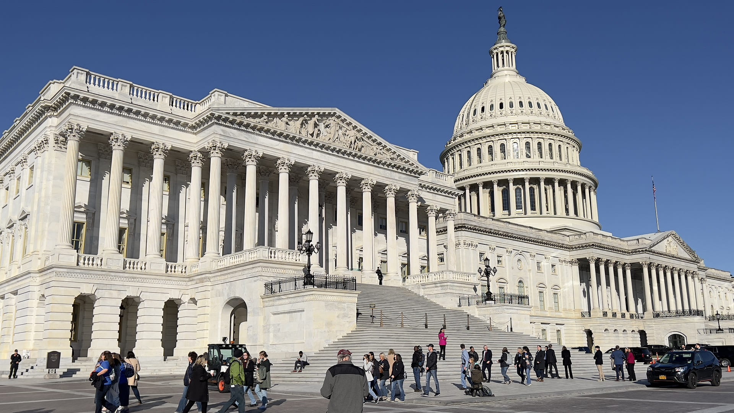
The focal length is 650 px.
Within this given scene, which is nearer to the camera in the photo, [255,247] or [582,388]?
[582,388]

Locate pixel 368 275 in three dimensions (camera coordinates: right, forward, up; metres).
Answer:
(0.14, 53.66, -5.76)

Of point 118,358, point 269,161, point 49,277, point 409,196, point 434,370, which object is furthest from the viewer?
point 409,196

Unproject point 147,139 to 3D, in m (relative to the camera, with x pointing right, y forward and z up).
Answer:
(-14.78, 43.56, 4.52)

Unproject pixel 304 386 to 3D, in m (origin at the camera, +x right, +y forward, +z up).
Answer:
(-2.78, 28.91, -8.03)

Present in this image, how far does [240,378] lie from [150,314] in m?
26.4

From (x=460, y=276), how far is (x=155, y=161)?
26.0m

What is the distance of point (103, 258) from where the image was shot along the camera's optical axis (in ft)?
131

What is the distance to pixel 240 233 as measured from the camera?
4994 centimetres

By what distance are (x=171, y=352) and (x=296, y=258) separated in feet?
38.1

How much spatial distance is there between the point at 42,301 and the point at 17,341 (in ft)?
10.8

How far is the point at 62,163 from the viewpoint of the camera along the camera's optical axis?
41375mm

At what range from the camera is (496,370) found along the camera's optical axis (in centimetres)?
3747

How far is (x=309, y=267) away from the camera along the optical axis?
3638 cm

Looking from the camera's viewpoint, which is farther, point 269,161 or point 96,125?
point 269,161

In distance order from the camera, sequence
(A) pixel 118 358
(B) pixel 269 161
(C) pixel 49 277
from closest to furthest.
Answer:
(A) pixel 118 358
(C) pixel 49 277
(B) pixel 269 161

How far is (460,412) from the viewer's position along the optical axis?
19.2 meters

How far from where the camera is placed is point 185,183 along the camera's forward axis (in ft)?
158

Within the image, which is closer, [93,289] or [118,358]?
[118,358]

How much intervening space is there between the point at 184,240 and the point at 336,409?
3879 centimetres

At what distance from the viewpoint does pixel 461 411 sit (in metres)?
19.5

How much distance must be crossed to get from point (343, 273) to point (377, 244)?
12.0m

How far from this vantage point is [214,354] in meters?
28.1
